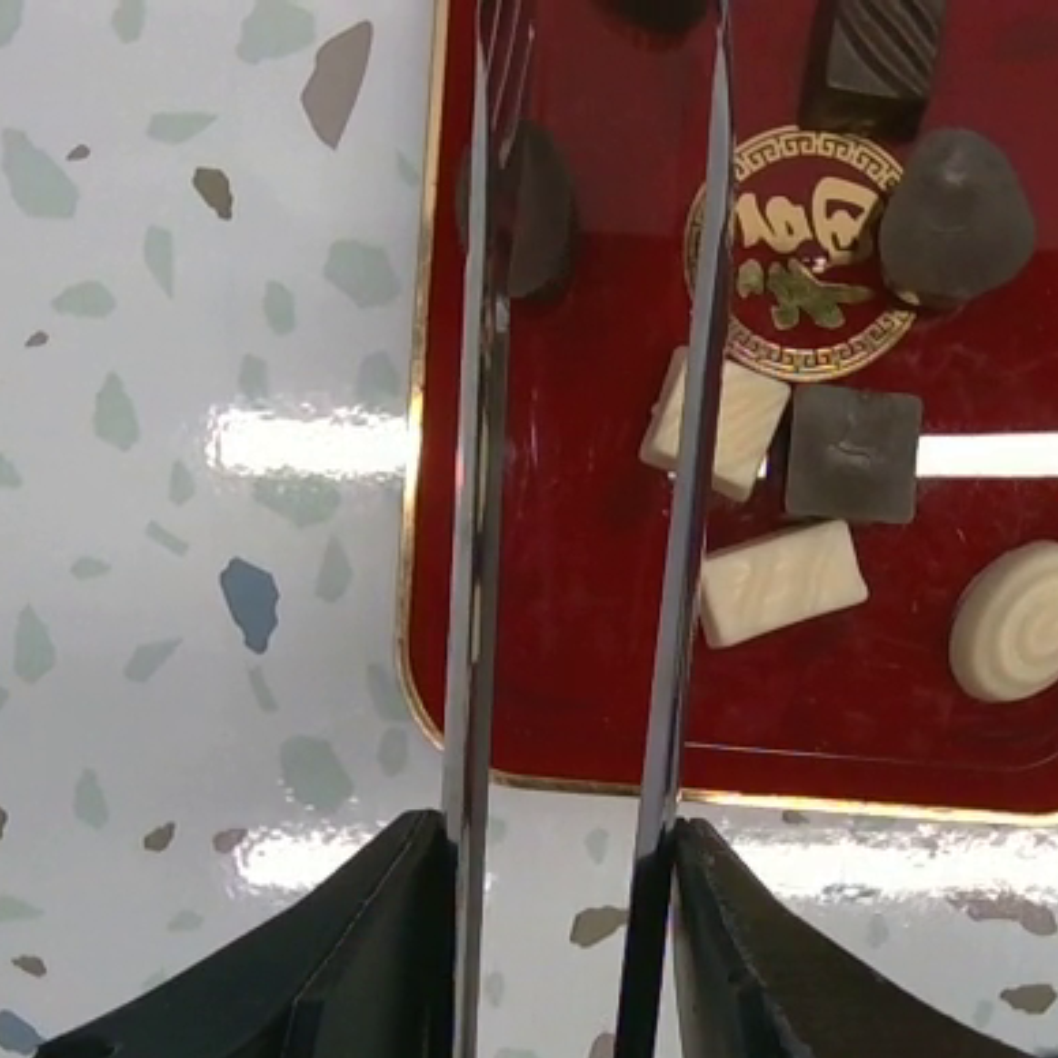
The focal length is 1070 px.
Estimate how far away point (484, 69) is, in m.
0.21
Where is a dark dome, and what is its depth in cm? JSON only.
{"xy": [958, 219], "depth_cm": 21.5}
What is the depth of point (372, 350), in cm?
23.8
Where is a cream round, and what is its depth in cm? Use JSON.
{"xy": [1026, 620], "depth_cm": 22.8}
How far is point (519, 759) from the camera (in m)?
0.23
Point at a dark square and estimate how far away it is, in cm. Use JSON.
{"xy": [852, 454], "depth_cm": 22.0}
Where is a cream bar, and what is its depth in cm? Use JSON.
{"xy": [781, 582], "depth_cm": 22.5}
